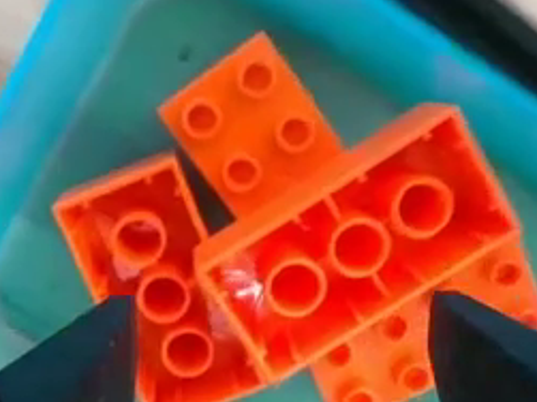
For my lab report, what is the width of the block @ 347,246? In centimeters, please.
Approximately 3.5 cm.

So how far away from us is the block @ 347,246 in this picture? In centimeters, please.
Approximately 15.6 cm.

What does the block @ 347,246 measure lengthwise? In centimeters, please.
Approximately 6.5 cm.

